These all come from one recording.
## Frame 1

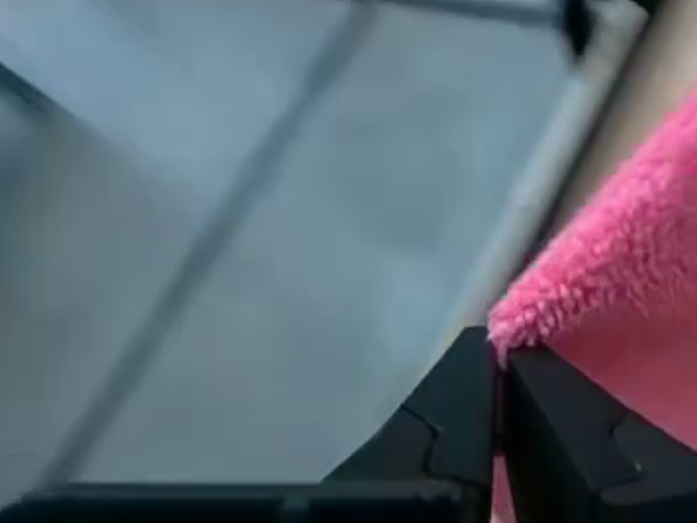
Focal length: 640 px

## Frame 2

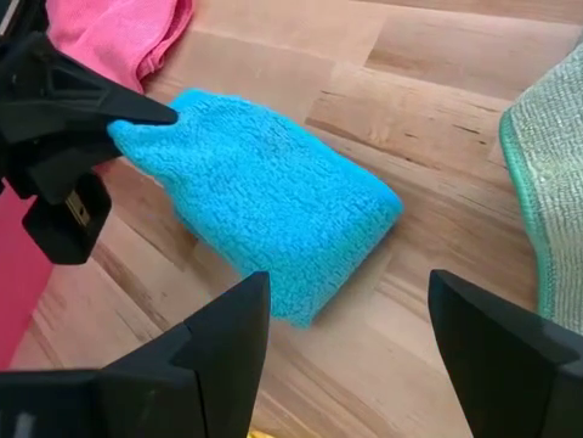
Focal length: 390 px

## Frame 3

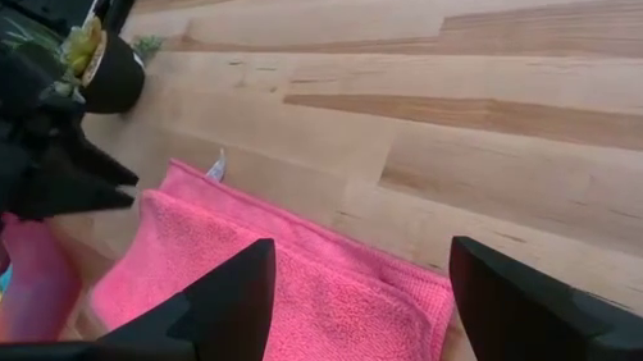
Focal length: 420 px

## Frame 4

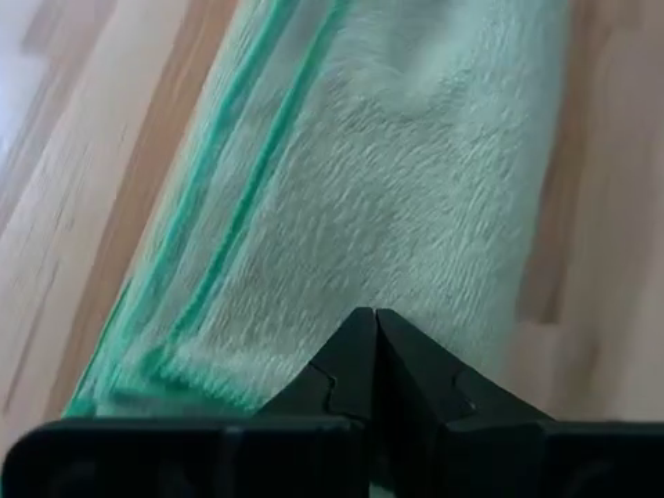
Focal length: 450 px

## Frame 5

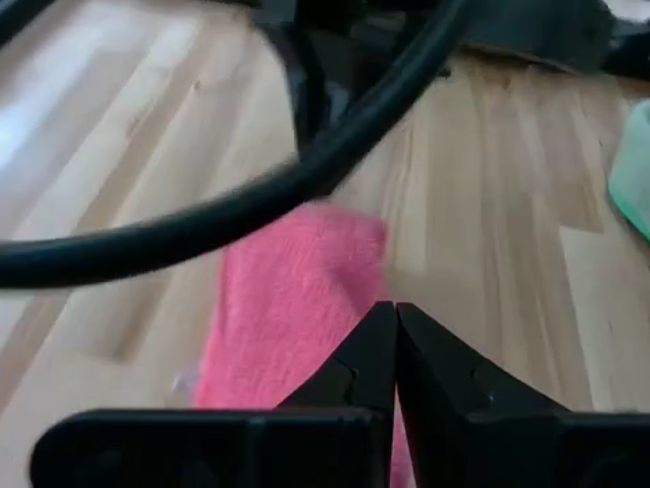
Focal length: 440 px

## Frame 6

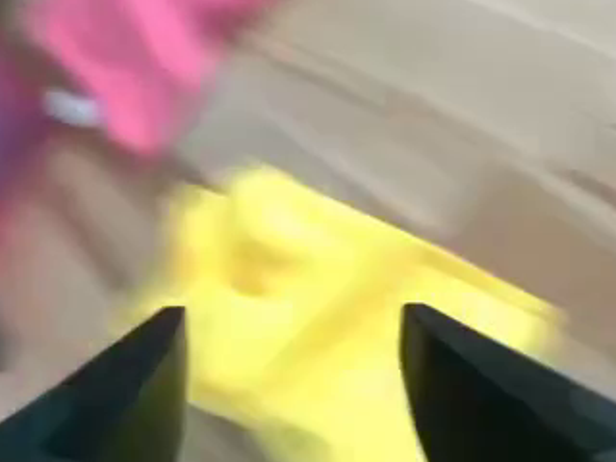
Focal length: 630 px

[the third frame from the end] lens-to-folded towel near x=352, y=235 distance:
0.4ft
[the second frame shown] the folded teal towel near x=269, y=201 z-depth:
0.6ft
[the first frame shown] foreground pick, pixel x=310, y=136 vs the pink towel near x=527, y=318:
the pink towel near x=527, y=318
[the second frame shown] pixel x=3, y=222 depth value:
1.5ft
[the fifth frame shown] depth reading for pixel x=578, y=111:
1.1ft
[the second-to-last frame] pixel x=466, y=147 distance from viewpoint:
1.0ft
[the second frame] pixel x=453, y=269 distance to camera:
0.6ft
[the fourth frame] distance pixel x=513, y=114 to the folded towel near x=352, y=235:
0.2ft
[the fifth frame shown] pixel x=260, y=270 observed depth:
0.7ft
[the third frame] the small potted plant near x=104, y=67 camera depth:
1.5ft
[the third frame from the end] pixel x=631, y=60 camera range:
0.5ft
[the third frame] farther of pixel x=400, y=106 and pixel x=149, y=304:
pixel x=149, y=304
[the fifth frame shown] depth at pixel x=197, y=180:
0.9ft
